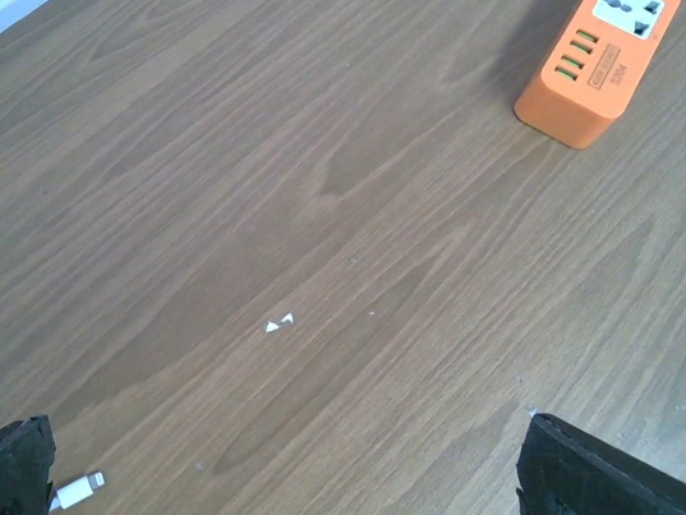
Someone wants to drag the orange power strip located at [592, 73] to the white plug located at [78, 491]. Do they drag it right or left in the picture?
Answer: left
Compared to the orange power strip located at [592, 73], which way vertically is the white plug located at [78, 491] in the image, down or up?
Answer: down
